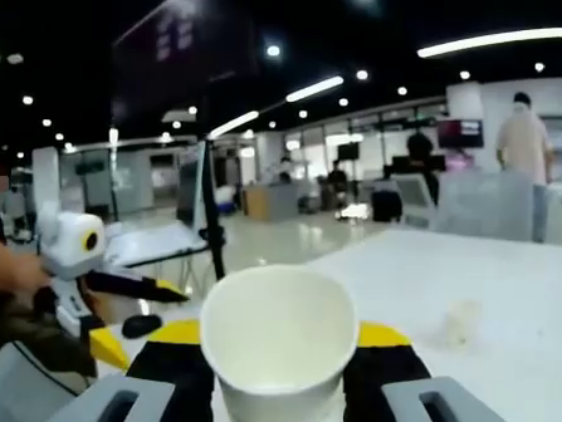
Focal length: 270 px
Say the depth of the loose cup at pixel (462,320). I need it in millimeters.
311

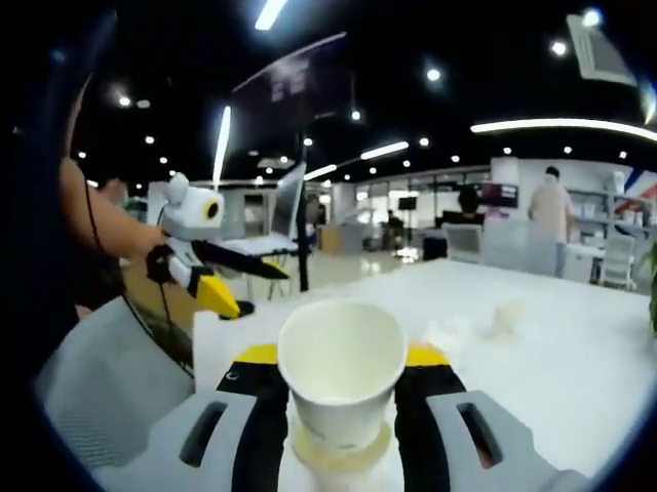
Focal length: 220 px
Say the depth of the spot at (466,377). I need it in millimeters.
247

